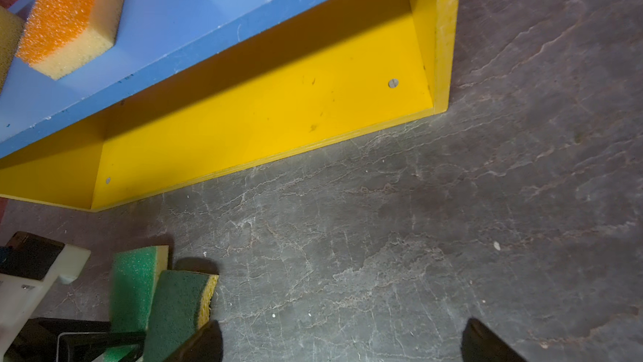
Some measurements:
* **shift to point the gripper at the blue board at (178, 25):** 3.9 inches to the left, then 4.3 inches up
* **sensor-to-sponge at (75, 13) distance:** 6.3 inches
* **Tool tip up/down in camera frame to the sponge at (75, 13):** Up
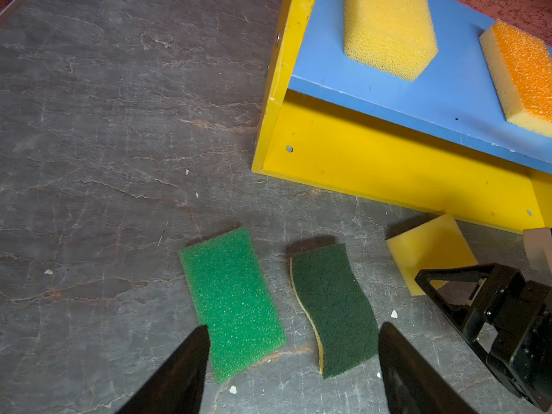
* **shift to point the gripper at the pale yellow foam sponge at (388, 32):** 2.8 inches to the right, then 4.5 inches up
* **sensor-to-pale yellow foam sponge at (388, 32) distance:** 6.9 inches
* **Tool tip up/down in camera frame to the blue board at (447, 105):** Up
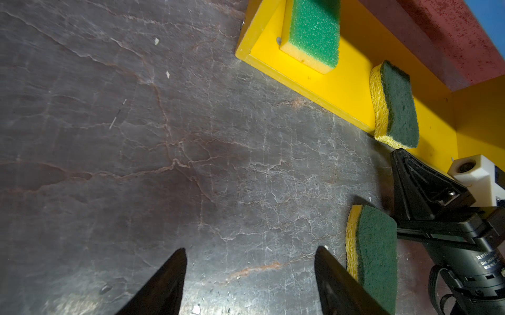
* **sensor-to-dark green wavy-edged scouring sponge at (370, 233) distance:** 8.1 inches
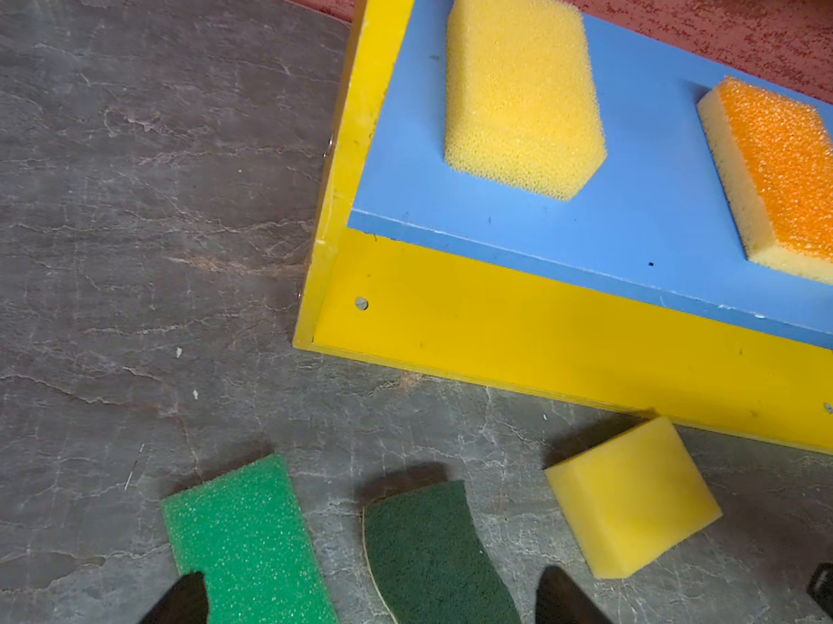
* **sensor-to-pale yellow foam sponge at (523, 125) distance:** 8.1 inches
